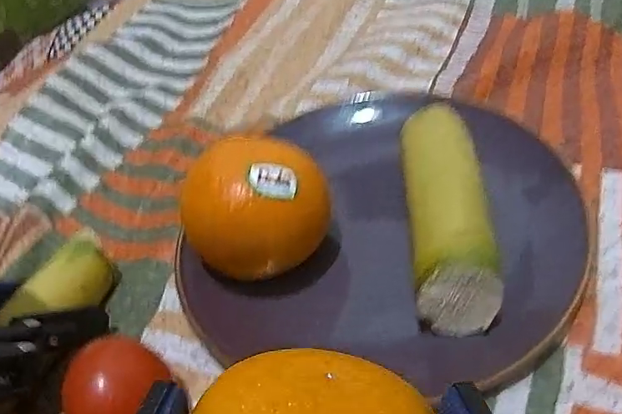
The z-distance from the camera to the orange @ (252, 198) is 20.5 centimetres.
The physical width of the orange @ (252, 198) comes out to 6.5 centimetres.
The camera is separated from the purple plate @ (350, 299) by 22.4 centimetres.
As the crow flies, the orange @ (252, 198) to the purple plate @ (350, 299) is 6.1 centimetres.
